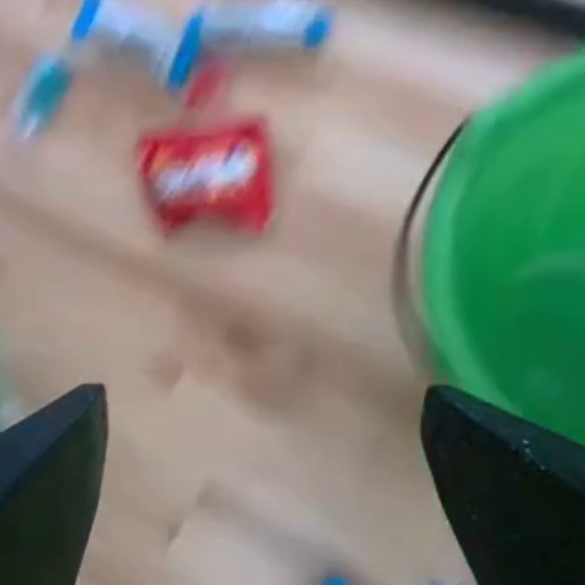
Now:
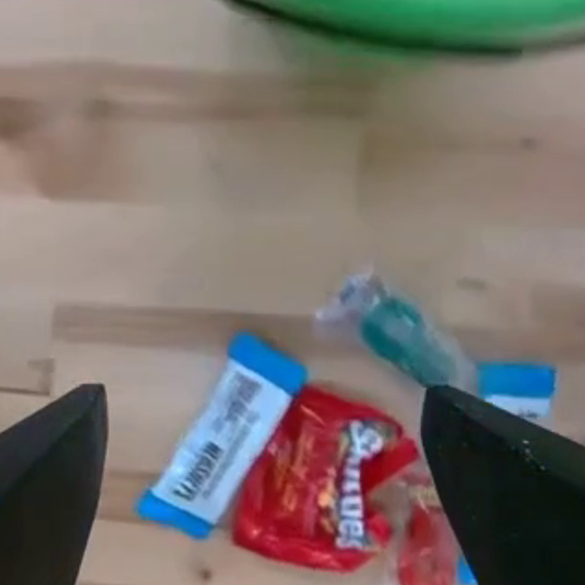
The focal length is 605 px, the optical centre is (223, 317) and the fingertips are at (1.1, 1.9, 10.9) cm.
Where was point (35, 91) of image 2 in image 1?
[270, 327]
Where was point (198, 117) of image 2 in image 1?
[358, 394]
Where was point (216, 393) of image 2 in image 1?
out of view
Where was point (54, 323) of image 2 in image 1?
[199, 497]
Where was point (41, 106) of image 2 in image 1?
[264, 339]
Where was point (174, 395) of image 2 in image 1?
out of view
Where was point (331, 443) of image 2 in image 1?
out of view
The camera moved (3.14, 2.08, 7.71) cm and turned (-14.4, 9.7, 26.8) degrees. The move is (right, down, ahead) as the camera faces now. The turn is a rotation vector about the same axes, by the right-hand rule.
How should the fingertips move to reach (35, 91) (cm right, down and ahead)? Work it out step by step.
In image 1: (270, 327)
Lens distortion: small
Without the rotation = (270, 327) rotated by (14.4, -9.7, -26.8) degrees = (134, 178)
Parallax in x = 134 - 35 = 99 px
Pixels from centre = 134 - 223 = -89 px
Depth = (focal length × move right - pixels from centre × move ahead) / parallax = (605 × 3.14 - (-89) × 7.71) / 99 = (1899.7 - (-686.19)) / 99 = 2585.89 / 99 = 26.1 cm
Right of the camera = (x - centre x) × depth / focal length = (35 - 223) × 26.1 / 605 = -8.1 cm
Down from the camera = (y - centre y) × depth / focal length = (91 - 317) × 26.1 / 605 = -9.7 cm
From the fingertips = (right, down, depth) - fingertips = (-8.1, -9.7, 26.1) - (1.1, 1.9, 10.9) = (-9.2, -11.6, 15.2) cm
If I closed now, would that point be between the fingertips? no
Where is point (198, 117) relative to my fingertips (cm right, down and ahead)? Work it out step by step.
In image 1: (358, 394)
Lens distortion: small
Without the rotation = (358, 394) rotated by (14.4, -9.7, -26.8) degrees = (242, 201)
Parallax in y = 201 - 117 = 84 px
Pixels from centre = 201 - 317 = -116 px
Depth = (focal length × move down - pixels from centre × move ahead) / parallax = (605 × 2.08 - (-116) × 7.71) / 84 = (1258.4 - (-894.36)) / 84 = 2152.76 / 84 = 25.6 cm
Right of the camera = (x - centre x) × depth / focal length = (198 - 223) × 25.6 / 605 = -1.1 cm
Down from the camera = (y - centre y) × depth / focal length = (117 - 317) × 25.6 / 605 = -8.5 cm
From the fingertips = (right, down, depth) - fingertips = (-1.1, -8.5, 25.6) - (1.1, 1.9, 10.9) = (-2.2, -10.4, 14.7) cm
If I closed now, would that point be between the fingertips? no
